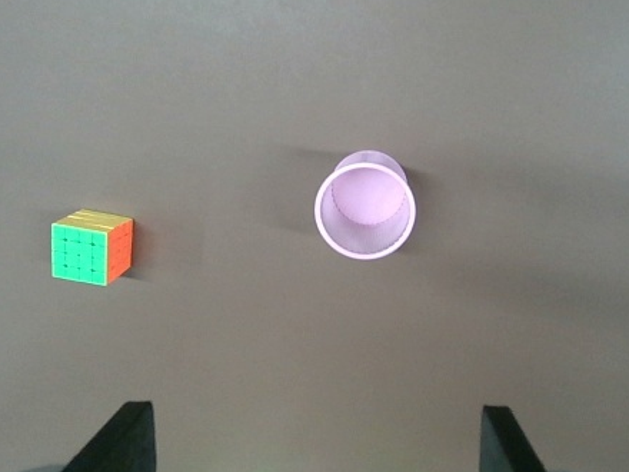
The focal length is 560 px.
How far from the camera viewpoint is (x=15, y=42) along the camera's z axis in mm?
587

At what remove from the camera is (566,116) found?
0.536m

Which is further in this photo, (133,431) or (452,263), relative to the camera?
(452,263)

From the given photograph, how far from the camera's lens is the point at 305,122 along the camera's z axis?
1.875 ft

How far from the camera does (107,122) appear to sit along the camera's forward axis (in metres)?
0.599

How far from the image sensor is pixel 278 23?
547 mm

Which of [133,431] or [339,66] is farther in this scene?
[339,66]

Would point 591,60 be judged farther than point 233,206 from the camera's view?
No

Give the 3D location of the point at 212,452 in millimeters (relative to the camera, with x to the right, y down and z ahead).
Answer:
(-128, 272, 707)

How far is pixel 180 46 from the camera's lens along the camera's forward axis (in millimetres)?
566

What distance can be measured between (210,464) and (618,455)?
1.640 feet

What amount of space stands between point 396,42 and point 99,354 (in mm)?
497

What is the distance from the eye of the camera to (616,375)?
0.608 metres

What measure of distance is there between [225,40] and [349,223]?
0.223m

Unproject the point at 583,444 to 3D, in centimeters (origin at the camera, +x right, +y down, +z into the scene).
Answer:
(32.1, 24.8, 63.8)

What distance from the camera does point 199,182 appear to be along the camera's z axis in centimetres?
60.5

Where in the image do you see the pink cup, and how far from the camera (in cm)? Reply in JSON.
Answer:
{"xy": [365, 206], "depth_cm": 58.3}

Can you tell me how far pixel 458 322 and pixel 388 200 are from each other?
0.162 metres
